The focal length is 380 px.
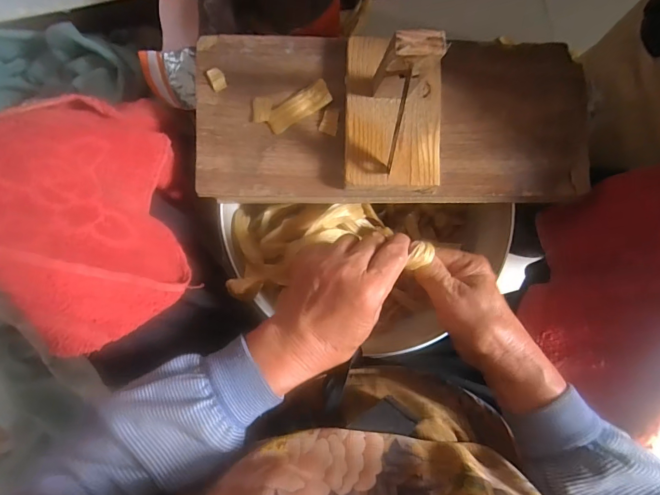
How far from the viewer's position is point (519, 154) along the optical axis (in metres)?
0.380

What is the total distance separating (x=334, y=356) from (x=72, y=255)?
20.2cm

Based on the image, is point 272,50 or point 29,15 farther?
point 29,15

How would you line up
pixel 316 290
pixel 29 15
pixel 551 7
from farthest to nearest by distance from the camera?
pixel 551 7 > pixel 29 15 > pixel 316 290

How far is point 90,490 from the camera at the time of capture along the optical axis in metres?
0.234

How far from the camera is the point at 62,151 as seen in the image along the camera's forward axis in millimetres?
268

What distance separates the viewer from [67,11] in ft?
1.883

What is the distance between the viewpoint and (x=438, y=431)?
28.9 centimetres

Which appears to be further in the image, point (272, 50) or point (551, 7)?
point (551, 7)

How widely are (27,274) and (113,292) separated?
0.054 metres

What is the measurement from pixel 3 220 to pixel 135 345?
13.1 centimetres

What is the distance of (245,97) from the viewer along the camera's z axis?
376mm

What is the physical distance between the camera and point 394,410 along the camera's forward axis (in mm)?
297

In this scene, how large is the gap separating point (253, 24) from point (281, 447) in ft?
2.053

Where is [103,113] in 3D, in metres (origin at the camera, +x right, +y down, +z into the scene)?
(-0.202, -0.119, 0.342)

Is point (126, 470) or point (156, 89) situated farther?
point (156, 89)

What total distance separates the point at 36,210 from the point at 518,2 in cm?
88.4

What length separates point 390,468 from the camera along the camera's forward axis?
25.2cm

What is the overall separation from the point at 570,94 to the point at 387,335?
1.063 ft

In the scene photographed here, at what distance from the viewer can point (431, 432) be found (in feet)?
0.941

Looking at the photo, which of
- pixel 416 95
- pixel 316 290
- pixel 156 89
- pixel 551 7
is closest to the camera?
pixel 316 290

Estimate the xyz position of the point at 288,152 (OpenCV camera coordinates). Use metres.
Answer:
(-0.040, -0.093, 0.376)

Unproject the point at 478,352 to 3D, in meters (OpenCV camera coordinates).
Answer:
(0.112, 0.079, 0.289)
